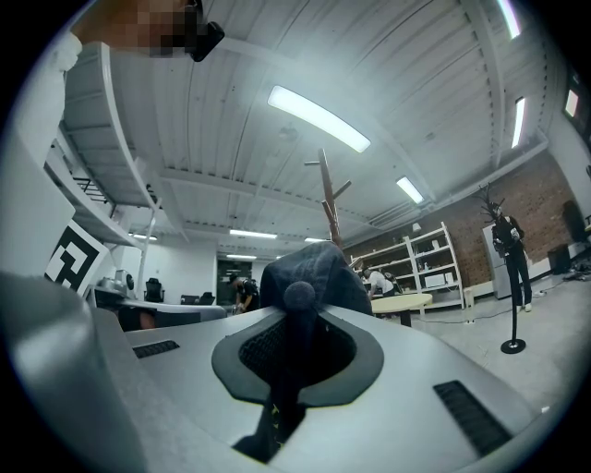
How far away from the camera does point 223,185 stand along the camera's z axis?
2.08 meters

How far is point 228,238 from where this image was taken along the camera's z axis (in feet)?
13.45

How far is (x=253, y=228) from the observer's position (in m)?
4.00

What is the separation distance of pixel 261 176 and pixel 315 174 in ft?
2.97

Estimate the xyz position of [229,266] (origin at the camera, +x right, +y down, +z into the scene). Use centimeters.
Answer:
(-242.4, 100.1, 437.3)

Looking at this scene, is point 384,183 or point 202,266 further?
point 202,266

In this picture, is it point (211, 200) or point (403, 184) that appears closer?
point (403, 184)

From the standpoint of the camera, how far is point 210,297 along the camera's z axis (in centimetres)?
360.9

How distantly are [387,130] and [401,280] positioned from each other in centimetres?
346.0

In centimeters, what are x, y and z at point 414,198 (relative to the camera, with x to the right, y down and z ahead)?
(233.3, -80.4, 233.8)

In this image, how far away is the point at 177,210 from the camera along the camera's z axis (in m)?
2.54

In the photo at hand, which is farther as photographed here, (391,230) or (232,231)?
(391,230)

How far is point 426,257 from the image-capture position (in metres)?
2.68

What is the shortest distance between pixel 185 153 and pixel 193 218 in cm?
203.6

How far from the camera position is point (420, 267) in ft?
8.95

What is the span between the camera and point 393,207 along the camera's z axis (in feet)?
11.08

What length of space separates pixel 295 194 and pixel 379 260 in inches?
124.06

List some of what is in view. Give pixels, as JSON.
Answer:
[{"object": "cap", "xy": [314, 269]}]
